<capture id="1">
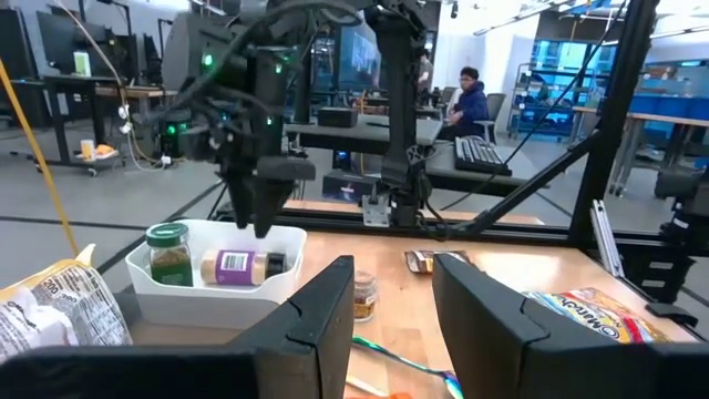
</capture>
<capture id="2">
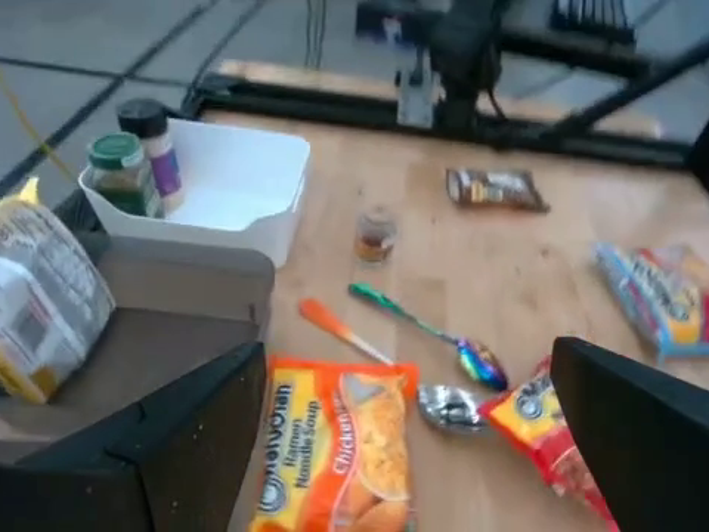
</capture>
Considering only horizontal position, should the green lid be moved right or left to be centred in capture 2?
right
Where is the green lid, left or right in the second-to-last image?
left
